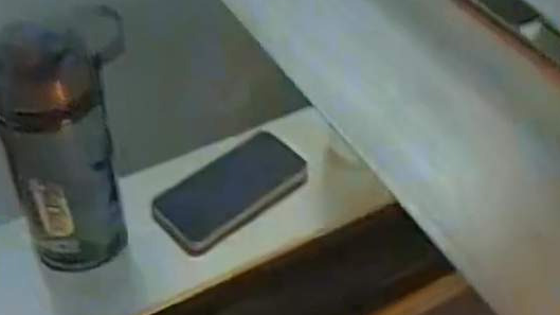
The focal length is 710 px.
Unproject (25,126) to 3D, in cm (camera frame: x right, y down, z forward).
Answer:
(-19.0, -2.3, 53.6)

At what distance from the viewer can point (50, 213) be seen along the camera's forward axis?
60.3 cm

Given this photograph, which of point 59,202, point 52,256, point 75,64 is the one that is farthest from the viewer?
point 52,256

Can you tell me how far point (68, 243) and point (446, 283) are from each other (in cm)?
35.4

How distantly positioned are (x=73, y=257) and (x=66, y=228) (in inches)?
1.61

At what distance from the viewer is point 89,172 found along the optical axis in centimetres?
58.0

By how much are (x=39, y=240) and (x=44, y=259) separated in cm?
2.2

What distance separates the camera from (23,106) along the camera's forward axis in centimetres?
52.6

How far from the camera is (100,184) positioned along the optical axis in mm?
589

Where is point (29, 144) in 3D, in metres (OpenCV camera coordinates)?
(-0.190, -0.010, 0.544)

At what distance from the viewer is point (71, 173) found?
574 millimetres

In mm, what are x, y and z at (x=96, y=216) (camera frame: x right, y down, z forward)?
(-154, 50, 604)

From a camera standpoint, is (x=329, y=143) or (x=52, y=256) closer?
(x=52, y=256)

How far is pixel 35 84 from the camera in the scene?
0.513 metres

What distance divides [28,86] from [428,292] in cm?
41.3

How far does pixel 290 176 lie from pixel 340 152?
0.059m

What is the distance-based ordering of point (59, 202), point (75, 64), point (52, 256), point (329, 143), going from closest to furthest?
point (75, 64)
point (59, 202)
point (52, 256)
point (329, 143)

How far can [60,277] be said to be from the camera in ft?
2.151

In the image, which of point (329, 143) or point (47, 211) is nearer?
point (47, 211)

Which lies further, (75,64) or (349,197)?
(349,197)

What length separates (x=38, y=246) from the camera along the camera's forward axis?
0.648m

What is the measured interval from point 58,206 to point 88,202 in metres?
0.025

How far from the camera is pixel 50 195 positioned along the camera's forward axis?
0.585 m
